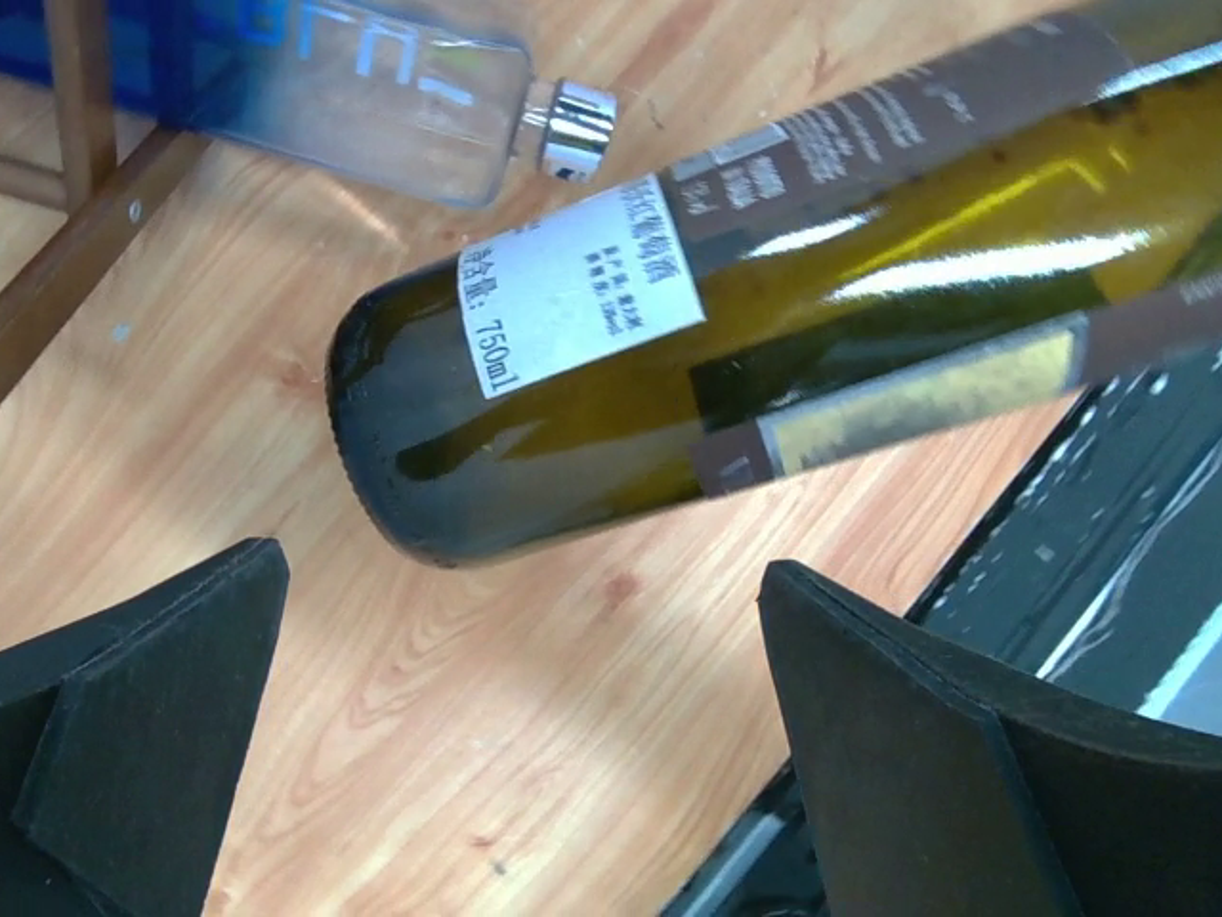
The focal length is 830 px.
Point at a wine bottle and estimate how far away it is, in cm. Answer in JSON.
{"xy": [1024, 220], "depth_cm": 13.7}
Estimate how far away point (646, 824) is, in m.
0.382
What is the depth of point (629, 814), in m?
0.381
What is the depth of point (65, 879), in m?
0.082
